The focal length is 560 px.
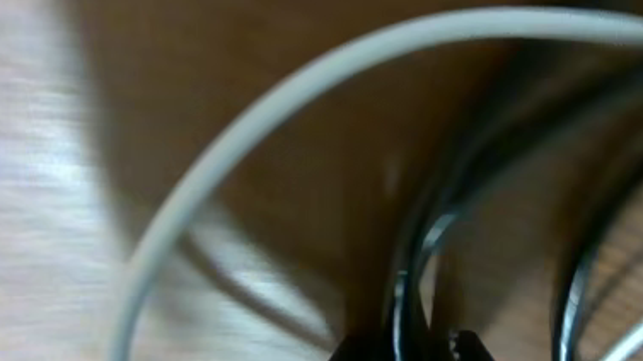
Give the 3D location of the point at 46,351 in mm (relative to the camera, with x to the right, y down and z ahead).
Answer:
(-42, 27, 95)

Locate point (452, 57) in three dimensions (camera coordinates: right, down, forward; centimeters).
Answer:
(1.7, -1.6, 7.0)

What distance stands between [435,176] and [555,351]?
0.047 m

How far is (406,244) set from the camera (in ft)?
0.278

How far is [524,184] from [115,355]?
0.071 metres

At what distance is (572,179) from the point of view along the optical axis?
0.079 m

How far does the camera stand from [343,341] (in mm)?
89

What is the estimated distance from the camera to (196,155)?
0.254 feet

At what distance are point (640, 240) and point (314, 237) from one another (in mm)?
54

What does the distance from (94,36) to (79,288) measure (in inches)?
1.55

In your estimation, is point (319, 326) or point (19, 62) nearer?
point (19, 62)

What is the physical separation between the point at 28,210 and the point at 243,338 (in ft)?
0.122

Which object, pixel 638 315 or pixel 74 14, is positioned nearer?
pixel 74 14

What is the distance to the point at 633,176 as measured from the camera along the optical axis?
0.079 meters

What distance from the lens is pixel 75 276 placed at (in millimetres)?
88

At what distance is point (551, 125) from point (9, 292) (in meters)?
0.082

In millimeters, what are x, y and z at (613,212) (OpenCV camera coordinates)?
(47, 5, 82)

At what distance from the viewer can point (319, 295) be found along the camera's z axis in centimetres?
9.1

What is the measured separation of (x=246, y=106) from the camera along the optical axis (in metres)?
0.074

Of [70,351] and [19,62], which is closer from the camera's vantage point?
[19,62]

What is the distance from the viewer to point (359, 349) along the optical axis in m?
0.085
